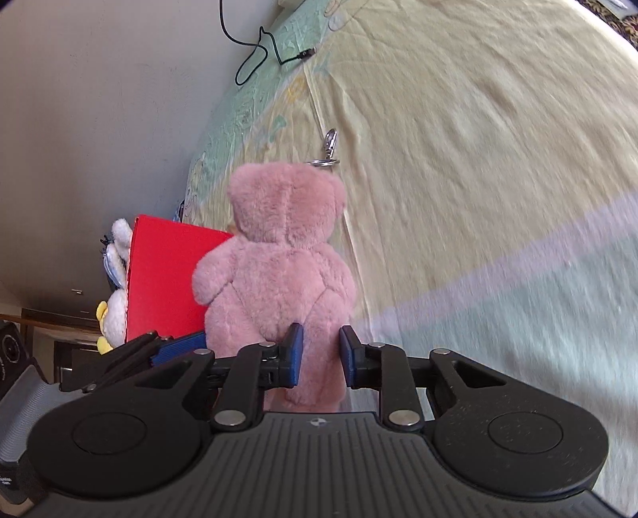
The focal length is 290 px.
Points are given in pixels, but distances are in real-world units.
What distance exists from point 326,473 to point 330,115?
0.262 m

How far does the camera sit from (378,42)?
204 millimetres

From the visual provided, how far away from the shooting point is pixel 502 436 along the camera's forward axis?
4.3 centimetres

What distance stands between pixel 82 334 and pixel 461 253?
2533 mm

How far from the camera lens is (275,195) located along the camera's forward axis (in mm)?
160

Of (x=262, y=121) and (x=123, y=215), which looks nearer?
(x=262, y=121)

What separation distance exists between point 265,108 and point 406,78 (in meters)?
0.256

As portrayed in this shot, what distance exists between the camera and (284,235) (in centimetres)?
15.9

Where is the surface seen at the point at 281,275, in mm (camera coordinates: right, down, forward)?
(-19, 8, 147)

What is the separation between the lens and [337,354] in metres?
0.125

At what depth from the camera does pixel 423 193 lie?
15.9 cm

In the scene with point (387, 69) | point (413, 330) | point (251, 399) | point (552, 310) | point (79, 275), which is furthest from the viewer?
point (79, 275)

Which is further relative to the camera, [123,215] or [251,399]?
[123,215]

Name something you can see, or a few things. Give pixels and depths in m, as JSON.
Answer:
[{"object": "pink bear", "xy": [279, 279], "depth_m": 0.147}, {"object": "sheet", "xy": [478, 159], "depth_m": 0.132}]

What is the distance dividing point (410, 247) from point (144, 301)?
264 millimetres

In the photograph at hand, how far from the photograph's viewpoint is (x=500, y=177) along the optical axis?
0.398 ft

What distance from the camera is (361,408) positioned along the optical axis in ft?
0.543

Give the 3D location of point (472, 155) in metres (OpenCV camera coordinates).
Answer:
(0.080, -0.054, 0.135)
